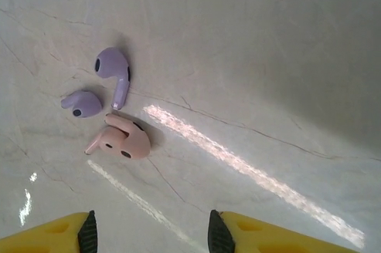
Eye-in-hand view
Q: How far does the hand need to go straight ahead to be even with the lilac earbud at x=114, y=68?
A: roughly 0.074 m
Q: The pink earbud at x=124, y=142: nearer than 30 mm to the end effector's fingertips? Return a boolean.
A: false
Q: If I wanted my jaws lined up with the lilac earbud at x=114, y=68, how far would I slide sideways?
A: left 0.018 m
